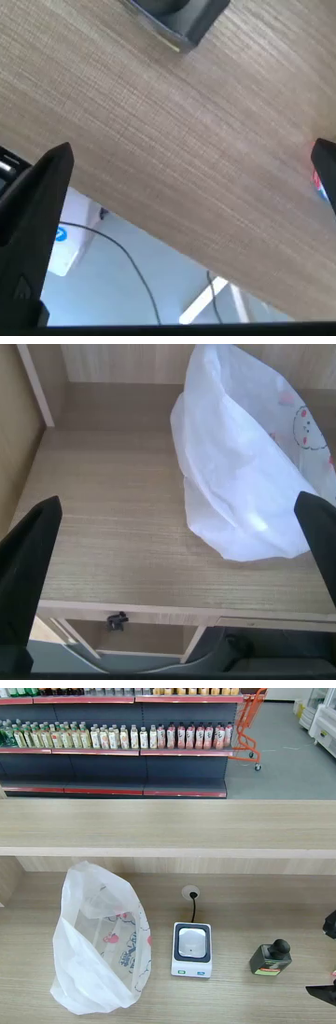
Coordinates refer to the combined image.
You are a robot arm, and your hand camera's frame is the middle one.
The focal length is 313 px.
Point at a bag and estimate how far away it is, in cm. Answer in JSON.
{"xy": [242, 465], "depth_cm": 36.8}
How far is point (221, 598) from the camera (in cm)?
38.6
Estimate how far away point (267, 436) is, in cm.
36.2
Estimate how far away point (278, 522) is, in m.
0.374
